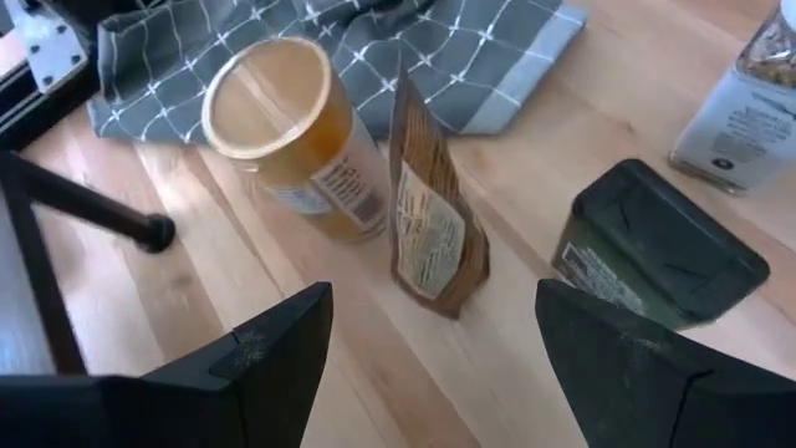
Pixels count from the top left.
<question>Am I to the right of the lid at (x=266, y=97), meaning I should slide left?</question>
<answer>Yep</answer>
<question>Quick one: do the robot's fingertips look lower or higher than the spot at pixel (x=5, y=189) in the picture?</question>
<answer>Lower</answer>
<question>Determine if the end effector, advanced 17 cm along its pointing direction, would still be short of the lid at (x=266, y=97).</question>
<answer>Nope</answer>
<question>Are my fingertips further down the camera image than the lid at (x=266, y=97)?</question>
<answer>Yep</answer>
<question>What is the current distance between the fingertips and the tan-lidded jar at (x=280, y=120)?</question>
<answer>96 mm</answer>
